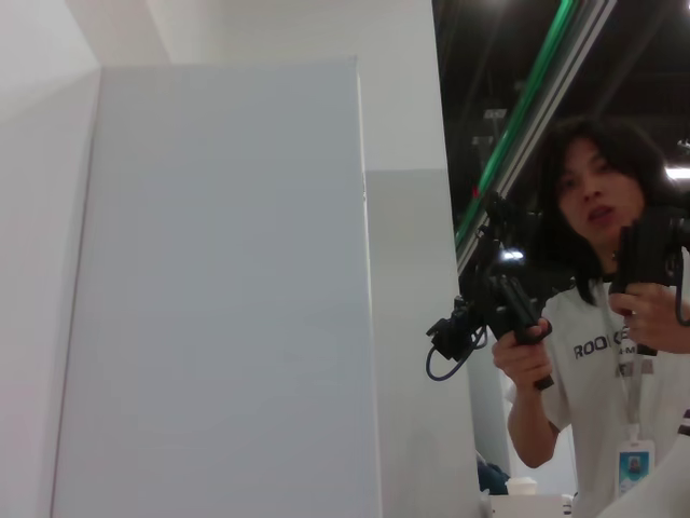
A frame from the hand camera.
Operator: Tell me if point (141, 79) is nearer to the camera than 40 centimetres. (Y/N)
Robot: N
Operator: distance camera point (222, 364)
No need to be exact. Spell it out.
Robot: eighty centimetres
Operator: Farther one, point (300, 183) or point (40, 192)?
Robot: point (300, 183)
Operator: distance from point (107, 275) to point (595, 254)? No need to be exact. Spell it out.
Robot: eighty centimetres
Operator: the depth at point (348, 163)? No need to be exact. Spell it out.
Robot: ninety centimetres
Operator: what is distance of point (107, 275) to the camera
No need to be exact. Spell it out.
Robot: eighty-four centimetres
